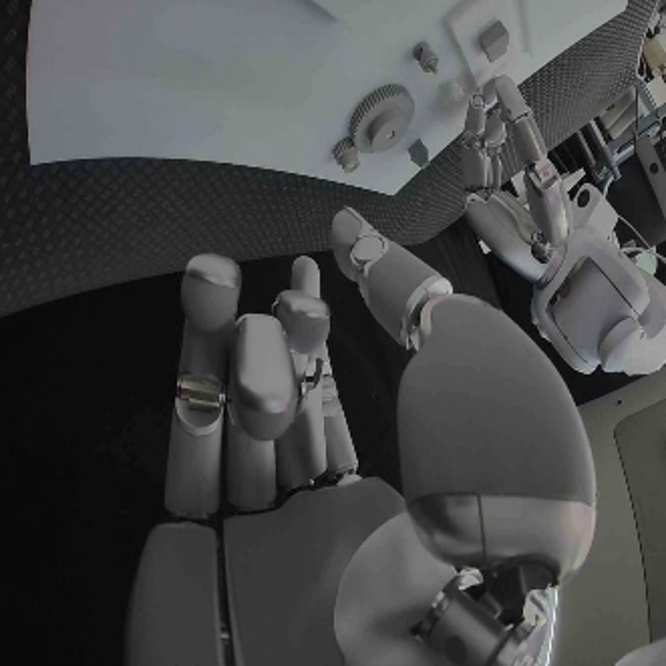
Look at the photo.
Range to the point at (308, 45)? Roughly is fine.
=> Maybe 12 cm.
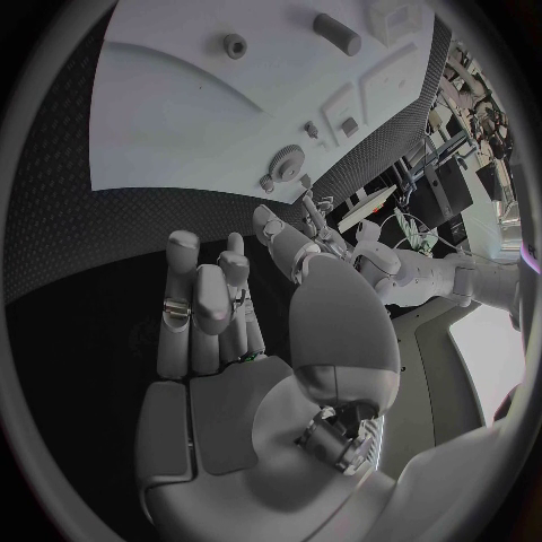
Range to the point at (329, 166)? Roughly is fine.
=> Maybe 30 cm.
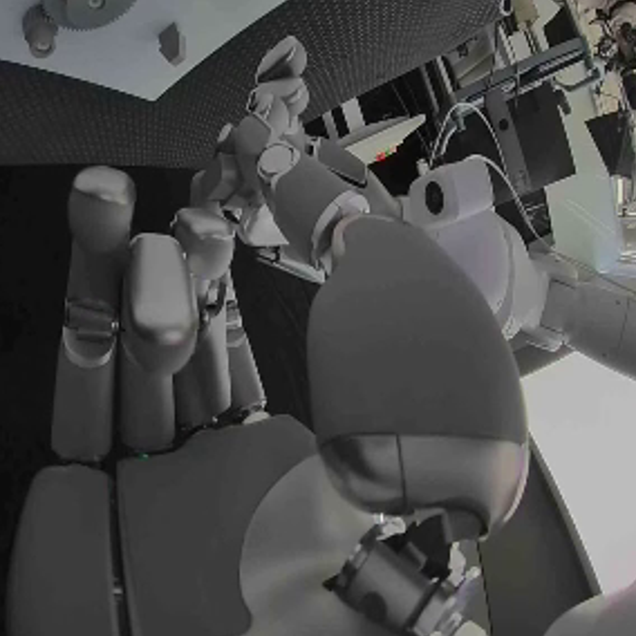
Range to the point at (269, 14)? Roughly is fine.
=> Maybe 22 cm.
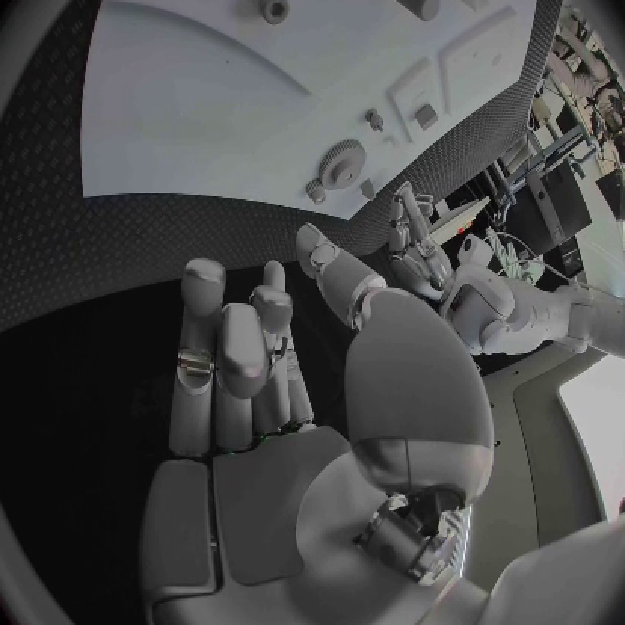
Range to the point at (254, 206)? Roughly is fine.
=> Maybe 22 cm.
